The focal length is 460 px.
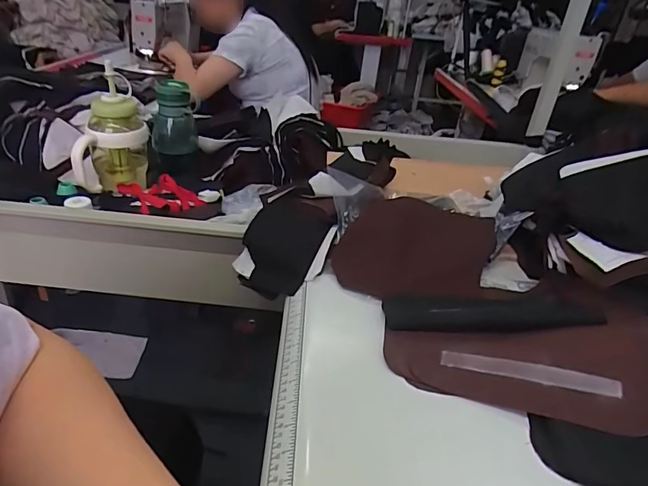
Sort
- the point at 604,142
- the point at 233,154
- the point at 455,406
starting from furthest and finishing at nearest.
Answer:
the point at 233,154, the point at 604,142, the point at 455,406

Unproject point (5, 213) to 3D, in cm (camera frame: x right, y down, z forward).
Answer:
(-46.7, -4.3, 63.7)

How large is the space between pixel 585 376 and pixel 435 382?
0.422 feet

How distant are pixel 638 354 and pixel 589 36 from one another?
1433 millimetres

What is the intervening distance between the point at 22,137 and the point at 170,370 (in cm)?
103.4

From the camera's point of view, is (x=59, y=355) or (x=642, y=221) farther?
(x=642, y=221)

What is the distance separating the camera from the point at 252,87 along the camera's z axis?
59.78 inches

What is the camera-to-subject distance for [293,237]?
2.001ft

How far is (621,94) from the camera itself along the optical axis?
4.946 ft

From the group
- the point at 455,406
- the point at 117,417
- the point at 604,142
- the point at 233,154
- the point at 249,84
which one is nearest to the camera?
the point at 117,417

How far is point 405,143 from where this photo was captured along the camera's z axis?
1.122 meters

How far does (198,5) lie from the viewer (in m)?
1.413

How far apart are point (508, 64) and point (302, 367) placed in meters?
1.763

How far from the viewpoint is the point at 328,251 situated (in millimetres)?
608

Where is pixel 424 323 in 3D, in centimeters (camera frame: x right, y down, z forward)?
(10.8, 8.8, 50.9)

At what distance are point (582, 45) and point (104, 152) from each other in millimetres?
1505

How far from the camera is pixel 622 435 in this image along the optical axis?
395 mm

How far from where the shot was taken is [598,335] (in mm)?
471

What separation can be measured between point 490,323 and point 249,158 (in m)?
0.632

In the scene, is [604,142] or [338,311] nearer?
[338,311]

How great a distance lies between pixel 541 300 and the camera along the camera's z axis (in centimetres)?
53.3

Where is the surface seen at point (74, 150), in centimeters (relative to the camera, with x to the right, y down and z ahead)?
(-43.5, -16.2, 76.6)
